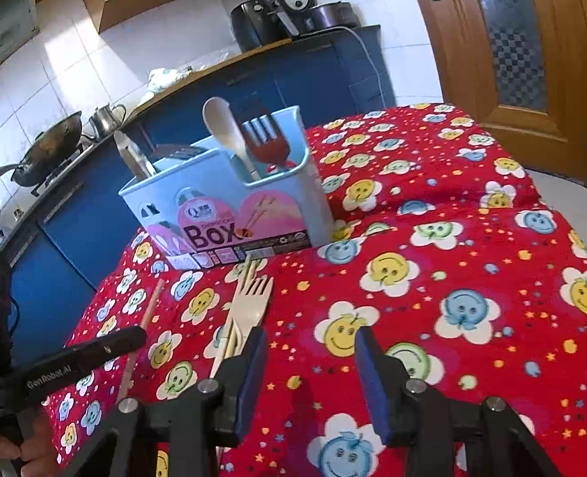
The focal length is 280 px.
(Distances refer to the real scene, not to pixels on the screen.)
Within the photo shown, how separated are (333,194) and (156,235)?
0.187 metres

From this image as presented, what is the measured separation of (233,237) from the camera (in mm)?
242

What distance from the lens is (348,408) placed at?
0.120 m

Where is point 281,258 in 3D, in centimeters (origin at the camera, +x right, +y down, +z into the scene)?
(-1.0, 1.7, 23.8)

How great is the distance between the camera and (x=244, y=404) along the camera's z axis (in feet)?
0.242

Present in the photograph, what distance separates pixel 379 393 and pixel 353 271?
0.122m

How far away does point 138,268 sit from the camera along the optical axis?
14.39 inches

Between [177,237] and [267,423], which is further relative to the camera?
[177,237]

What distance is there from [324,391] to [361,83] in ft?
4.411

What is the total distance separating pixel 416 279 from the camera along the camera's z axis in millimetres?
165

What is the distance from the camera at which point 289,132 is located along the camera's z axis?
233 millimetres

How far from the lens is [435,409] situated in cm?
5.9

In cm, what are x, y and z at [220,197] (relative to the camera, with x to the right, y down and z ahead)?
(-5.9, -3.4, 21.7)

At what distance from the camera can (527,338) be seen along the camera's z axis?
0.333 feet

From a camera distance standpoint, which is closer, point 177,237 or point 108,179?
point 177,237

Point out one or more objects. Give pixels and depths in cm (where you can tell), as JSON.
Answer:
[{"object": "wooden door", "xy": [512, 41]}, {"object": "box", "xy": [228, 212], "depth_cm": 22.6}, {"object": "fork", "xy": [253, 307], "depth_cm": 19.9}, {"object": "red smiley-flower cloth", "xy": [467, 303], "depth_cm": 13.6}]

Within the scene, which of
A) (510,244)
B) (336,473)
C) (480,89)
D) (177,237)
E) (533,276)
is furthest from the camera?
(480,89)

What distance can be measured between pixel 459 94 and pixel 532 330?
4.551ft
